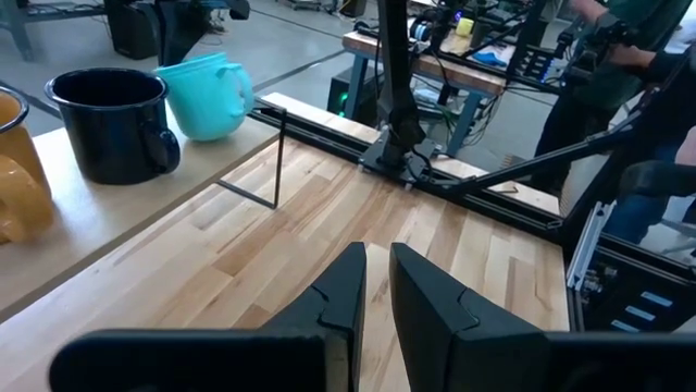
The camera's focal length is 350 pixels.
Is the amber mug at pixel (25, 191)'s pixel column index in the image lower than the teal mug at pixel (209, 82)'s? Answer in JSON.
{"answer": "yes"}
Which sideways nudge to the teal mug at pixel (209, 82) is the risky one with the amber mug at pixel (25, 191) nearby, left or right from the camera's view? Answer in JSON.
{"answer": "left"}
